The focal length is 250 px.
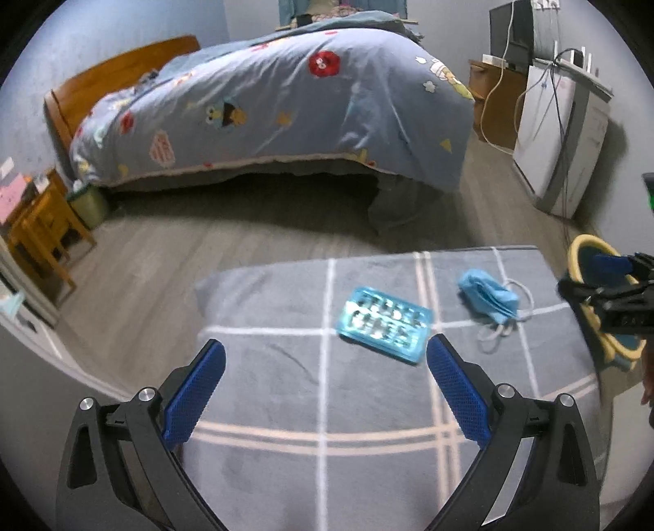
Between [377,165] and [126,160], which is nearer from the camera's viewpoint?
[377,165]

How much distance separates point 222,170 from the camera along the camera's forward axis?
751 mm

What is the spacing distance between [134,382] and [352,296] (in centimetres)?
60.6

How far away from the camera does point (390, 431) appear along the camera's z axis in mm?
202

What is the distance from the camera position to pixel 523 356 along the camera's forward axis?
0.22 m

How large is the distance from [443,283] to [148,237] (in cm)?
101.0

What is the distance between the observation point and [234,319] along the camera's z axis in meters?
0.29

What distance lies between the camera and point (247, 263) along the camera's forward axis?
670mm

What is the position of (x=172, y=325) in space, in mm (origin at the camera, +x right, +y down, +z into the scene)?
(-405, 146, 557)

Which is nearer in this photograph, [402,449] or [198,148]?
[402,449]

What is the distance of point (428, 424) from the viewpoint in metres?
0.20

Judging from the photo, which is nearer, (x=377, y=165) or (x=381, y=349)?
(x=381, y=349)

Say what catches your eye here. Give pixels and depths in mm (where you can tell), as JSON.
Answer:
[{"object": "blue blister pack", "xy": [384, 324], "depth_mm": 267}, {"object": "wooden cabinet", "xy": [495, 106], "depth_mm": 946}, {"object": "crumpled blue face mask", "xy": [489, 297], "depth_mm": 244}, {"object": "blue patterned duvet", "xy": [286, 102], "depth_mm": 518}, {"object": "grey checked cushion", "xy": [286, 409], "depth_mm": 225}, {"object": "white appliance", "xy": [540, 129]}]

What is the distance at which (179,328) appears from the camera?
552 mm

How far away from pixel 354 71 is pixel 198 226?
27.78 inches

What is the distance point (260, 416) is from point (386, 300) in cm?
19.0

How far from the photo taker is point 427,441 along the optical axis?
0.19m

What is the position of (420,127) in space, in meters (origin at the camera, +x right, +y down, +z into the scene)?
(0.202, -0.312, 0.459)
